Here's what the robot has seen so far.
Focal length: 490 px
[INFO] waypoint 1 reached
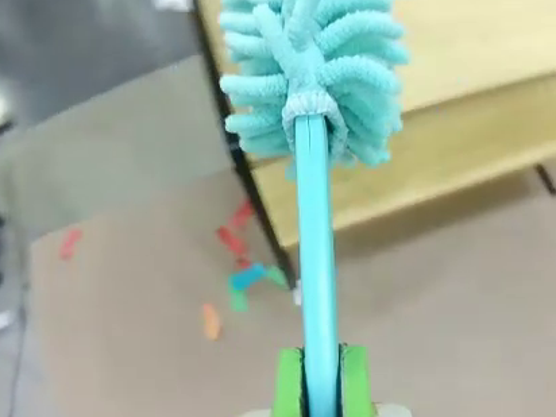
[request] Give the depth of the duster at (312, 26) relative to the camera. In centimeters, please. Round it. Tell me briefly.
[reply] Looks like 14 cm.
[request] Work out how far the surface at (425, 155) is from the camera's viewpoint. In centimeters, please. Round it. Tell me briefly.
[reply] Looks like 52 cm.
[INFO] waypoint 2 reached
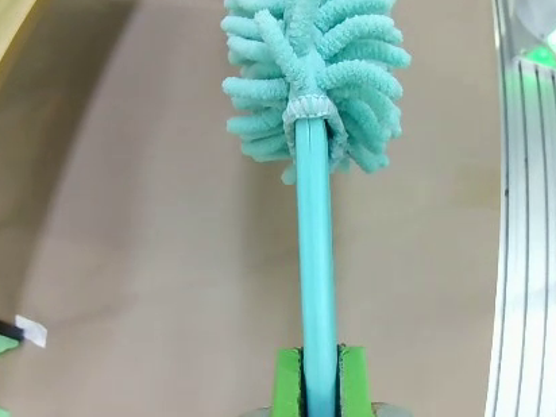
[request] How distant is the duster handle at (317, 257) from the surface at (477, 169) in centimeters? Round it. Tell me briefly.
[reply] Straight line: 35 cm.
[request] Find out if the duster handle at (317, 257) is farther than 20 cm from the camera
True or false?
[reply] False.
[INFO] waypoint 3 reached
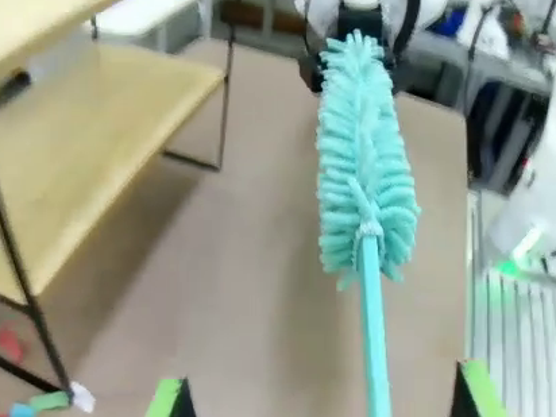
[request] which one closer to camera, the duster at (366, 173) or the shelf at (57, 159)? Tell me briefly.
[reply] The duster is closer to the camera.
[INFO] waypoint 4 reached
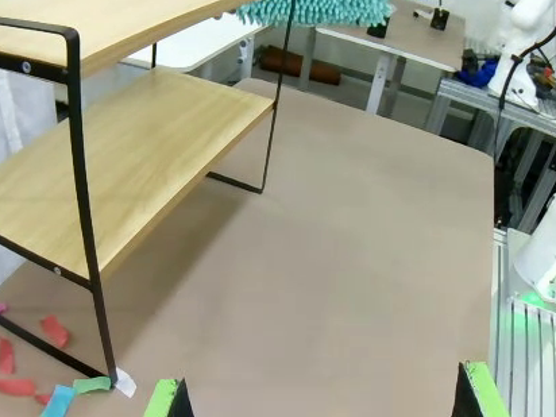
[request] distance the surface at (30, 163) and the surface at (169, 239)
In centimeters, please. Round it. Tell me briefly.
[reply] The distance is about 23 cm.
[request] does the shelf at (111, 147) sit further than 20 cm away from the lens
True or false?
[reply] True.
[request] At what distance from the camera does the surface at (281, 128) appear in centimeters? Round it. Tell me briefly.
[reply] Close to 96 cm.
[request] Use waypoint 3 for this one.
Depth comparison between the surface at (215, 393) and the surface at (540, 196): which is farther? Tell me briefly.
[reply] That's the surface at (540, 196).
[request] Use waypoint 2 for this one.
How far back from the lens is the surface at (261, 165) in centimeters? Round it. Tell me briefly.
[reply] Maybe 43 cm.
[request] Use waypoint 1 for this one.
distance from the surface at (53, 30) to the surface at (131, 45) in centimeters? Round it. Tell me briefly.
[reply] About 57 cm.
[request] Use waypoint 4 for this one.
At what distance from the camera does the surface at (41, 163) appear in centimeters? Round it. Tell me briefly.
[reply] About 49 cm from the camera.
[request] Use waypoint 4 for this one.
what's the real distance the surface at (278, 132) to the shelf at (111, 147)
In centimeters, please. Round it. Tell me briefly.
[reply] roughly 46 cm
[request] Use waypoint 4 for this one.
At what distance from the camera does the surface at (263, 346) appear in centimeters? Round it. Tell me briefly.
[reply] About 55 cm from the camera.
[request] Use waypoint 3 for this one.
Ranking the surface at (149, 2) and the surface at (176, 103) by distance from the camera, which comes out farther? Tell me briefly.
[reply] The surface at (149, 2) is the farther one.
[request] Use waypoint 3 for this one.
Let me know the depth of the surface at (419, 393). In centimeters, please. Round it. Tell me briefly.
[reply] Estimated at 50 cm.
